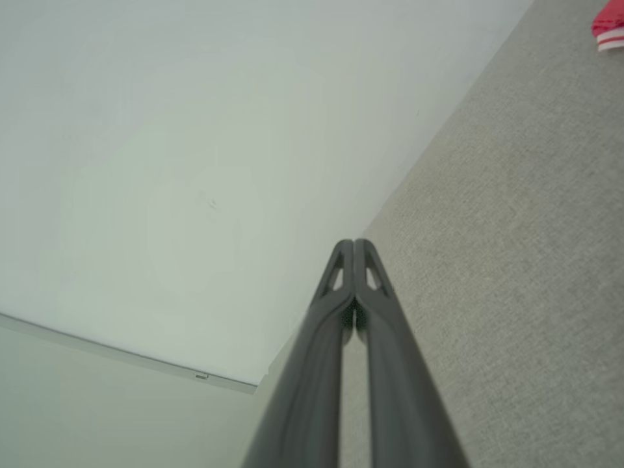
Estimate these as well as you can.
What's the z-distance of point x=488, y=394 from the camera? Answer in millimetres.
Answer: 173 millimetres
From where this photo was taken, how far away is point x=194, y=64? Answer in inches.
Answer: 22.2 inches
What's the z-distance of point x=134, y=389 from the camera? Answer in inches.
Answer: 41.1 inches
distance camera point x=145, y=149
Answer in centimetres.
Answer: 66.5 centimetres
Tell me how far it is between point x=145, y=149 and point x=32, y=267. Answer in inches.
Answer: 20.3 inches
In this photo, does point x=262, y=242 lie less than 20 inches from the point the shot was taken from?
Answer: no
